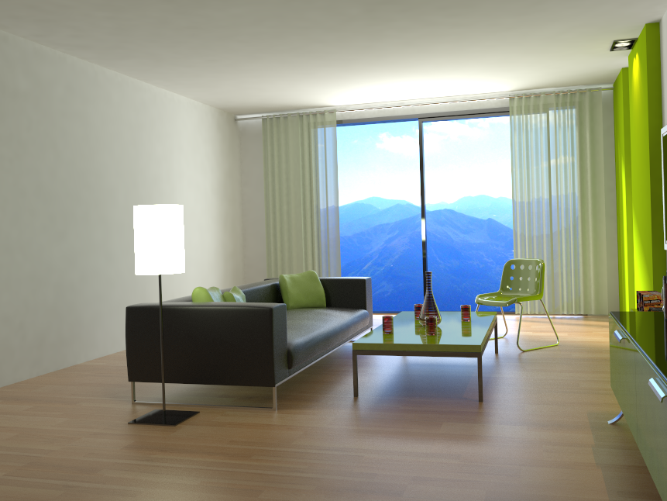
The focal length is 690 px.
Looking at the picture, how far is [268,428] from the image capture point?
3.76 meters

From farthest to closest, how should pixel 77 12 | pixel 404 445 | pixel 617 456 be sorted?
pixel 77 12, pixel 404 445, pixel 617 456

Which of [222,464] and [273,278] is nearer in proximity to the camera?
[222,464]

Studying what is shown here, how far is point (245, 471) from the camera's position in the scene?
310 centimetres

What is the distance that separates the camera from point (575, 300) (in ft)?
25.8

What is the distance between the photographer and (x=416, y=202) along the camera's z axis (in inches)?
576

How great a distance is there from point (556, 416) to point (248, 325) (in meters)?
1.84

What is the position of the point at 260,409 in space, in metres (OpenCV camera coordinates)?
(-0.44, 0.96, 4.16)

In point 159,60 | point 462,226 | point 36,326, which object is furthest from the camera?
point 462,226

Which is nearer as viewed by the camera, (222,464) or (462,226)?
(222,464)

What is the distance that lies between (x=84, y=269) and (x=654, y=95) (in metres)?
4.94

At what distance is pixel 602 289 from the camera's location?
7805 mm

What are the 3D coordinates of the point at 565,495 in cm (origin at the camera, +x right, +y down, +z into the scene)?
(91, 96, 271)

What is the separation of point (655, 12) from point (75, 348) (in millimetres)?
5363

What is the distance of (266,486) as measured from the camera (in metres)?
2.91

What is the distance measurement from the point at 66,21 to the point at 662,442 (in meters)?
4.63

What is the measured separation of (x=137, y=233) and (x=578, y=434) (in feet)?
8.54

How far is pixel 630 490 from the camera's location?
2.74 meters

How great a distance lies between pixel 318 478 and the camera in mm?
2977

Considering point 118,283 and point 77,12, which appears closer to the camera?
point 77,12

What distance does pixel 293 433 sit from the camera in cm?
366

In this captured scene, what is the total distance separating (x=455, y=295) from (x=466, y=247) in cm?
104

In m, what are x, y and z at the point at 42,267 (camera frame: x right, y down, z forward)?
(-2.32, 0.13, 5.47)
